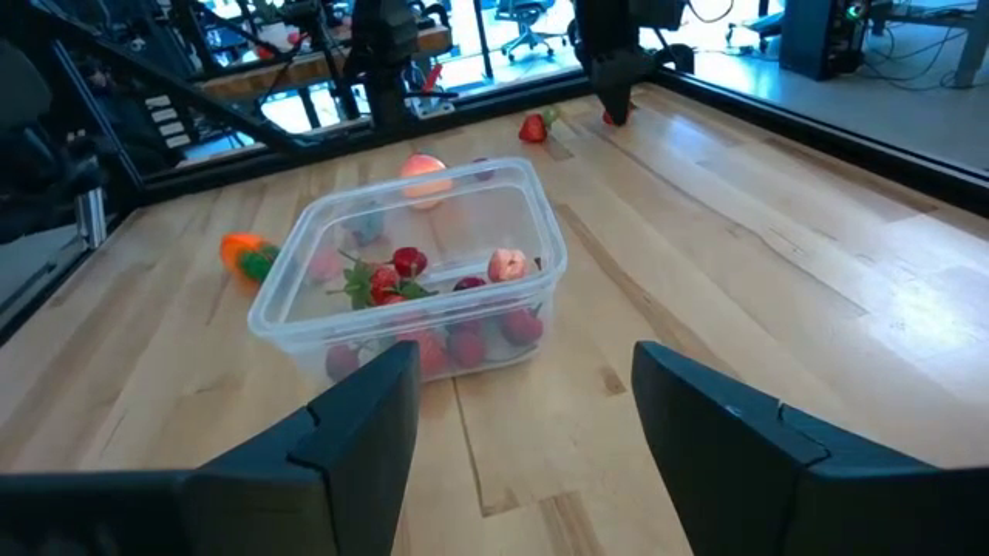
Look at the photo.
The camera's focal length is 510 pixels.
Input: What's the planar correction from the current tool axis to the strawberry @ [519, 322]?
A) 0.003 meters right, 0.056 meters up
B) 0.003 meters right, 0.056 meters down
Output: B
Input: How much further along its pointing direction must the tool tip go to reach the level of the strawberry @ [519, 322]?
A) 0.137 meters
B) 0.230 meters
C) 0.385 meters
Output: A
